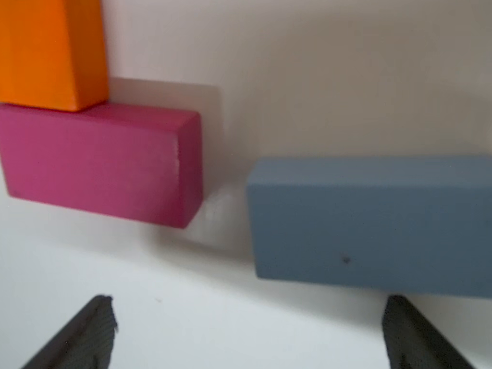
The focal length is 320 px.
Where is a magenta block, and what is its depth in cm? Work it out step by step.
Pixel: (93, 164)
Edge pixels: (91, 212), (101, 104)
Size in pixels = √((101 − 91)² + (212 − 104)²) = 108 px
True size ≈ 3.0 cm
Depth = focal length × true size ÷ size in pixels = 320 × 3.0 ÷ 108 = 8.9 cm
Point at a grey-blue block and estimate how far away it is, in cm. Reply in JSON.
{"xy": [383, 226], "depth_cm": 7.6}
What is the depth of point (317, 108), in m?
0.087
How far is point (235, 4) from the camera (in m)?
0.083
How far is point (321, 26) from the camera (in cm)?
8.0
